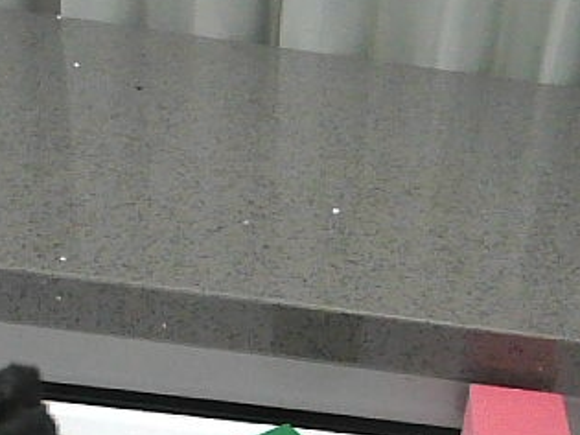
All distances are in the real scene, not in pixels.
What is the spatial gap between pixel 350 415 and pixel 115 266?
18.4cm

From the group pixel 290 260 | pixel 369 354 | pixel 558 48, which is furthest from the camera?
pixel 558 48

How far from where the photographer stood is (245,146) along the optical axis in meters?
0.82

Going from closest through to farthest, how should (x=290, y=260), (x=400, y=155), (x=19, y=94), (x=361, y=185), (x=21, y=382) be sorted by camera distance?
(x=21, y=382)
(x=290, y=260)
(x=361, y=185)
(x=400, y=155)
(x=19, y=94)

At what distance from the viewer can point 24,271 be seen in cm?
59.5

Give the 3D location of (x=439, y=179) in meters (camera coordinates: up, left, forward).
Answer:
(0.033, -0.130, 0.784)

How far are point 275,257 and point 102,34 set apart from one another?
59.2 cm

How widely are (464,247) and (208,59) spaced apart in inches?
19.88

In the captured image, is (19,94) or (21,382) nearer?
(21,382)

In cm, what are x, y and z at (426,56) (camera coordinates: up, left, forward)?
(20.4, -17.2, 113.5)

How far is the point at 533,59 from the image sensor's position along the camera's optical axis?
1116 mm

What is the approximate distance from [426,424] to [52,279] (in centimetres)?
26.0

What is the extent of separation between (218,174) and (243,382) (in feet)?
0.68

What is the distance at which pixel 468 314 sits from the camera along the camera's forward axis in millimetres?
574

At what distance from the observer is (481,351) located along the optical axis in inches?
22.31

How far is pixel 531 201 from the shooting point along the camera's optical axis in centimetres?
75.2

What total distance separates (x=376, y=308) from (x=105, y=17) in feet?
2.40

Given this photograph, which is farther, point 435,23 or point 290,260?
point 435,23

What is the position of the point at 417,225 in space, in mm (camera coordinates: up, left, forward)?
(-6, -98, 694)

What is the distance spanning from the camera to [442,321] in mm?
566

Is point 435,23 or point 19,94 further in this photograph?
point 435,23

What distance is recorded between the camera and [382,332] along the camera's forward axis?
1.879ft

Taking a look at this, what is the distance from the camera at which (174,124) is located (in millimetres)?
858
